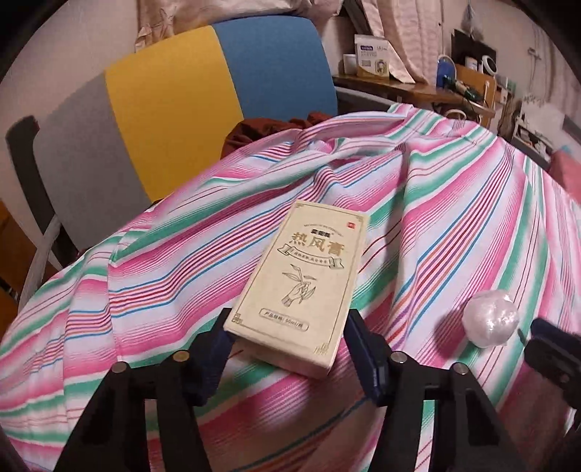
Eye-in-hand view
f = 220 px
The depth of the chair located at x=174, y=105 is 48.9 cm.
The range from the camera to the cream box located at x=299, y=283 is 10.7 cm.
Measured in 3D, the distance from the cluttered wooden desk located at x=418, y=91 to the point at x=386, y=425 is 101.6 cm.
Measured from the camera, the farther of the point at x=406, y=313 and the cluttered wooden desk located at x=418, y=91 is the cluttered wooden desk located at x=418, y=91.
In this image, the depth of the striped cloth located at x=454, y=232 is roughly 18.0 cm.
